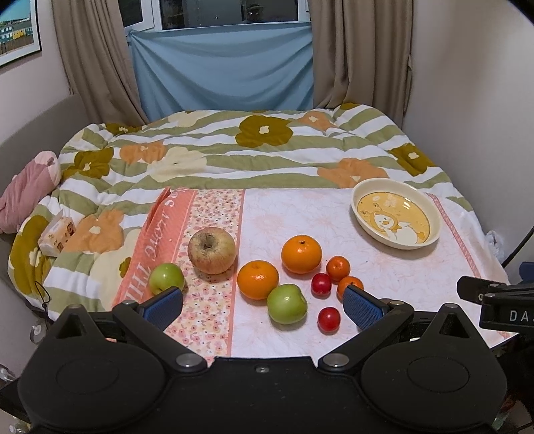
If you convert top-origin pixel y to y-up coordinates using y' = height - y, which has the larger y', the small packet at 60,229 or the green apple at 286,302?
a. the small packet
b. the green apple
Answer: a
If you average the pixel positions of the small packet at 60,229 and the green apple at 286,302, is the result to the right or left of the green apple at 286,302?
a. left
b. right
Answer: a
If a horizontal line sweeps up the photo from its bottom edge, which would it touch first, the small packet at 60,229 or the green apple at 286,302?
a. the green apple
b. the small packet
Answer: a
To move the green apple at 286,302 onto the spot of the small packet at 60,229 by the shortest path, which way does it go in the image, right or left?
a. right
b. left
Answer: b
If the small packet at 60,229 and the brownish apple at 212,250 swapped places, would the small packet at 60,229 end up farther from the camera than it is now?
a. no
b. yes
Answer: a
